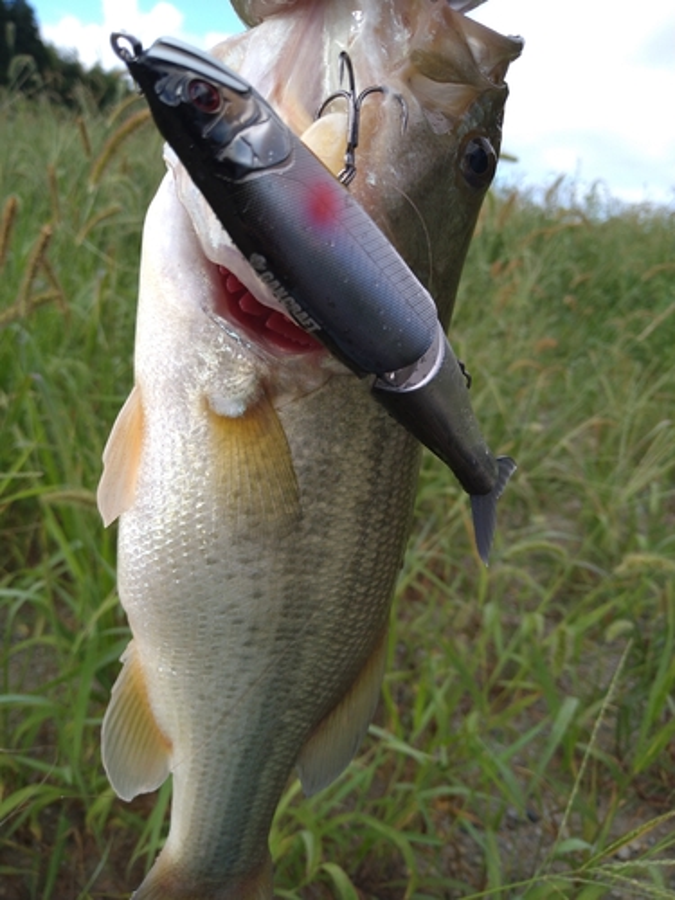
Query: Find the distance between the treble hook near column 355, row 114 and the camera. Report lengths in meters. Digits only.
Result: 0.330
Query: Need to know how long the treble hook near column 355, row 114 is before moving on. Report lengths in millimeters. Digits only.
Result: 39
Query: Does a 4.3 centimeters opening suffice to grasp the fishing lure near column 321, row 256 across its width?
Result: yes
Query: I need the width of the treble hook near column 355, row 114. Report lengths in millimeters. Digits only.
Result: 27
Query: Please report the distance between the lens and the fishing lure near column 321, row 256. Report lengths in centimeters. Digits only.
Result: 28.2
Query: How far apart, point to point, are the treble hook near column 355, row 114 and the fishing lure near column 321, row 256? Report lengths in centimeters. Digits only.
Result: 6.9
